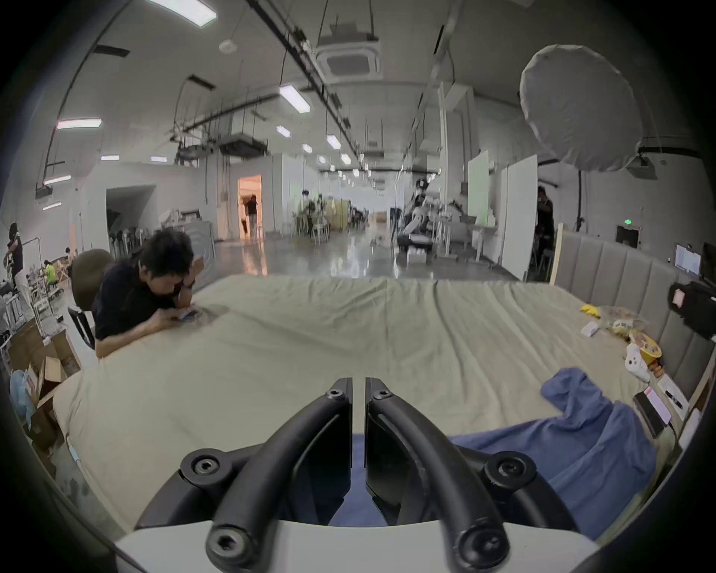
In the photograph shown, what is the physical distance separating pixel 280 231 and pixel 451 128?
6095 mm

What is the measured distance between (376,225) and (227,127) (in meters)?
6.03

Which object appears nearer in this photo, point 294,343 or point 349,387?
point 349,387

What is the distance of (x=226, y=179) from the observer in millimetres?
5930

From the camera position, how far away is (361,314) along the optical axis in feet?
2.21

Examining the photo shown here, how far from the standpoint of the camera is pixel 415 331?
1.870 feet

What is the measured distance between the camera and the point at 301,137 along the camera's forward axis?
243.71 inches

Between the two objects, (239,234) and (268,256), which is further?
(239,234)

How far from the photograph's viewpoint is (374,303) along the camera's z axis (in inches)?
29.56

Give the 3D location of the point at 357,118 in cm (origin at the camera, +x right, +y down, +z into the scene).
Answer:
(-4.1, -576.2, 575.9)

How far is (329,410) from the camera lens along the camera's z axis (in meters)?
0.08

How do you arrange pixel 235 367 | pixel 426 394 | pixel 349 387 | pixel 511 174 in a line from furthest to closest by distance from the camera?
1. pixel 511 174
2. pixel 235 367
3. pixel 426 394
4. pixel 349 387

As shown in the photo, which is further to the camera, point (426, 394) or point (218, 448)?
point (426, 394)

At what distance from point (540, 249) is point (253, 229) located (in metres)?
7.78

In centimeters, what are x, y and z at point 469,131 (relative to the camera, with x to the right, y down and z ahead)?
(314.4, -441.8, 439.0)

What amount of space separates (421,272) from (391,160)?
551.0cm

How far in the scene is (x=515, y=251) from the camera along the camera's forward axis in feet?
8.39

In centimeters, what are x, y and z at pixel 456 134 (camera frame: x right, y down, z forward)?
(272.7, -427.4, 450.3)

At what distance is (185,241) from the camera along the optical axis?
569mm

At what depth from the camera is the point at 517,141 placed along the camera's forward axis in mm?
4640

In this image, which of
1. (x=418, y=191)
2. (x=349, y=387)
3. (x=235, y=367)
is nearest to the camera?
(x=349, y=387)

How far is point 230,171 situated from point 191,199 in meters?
1.74

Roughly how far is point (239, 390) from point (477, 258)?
409.5cm
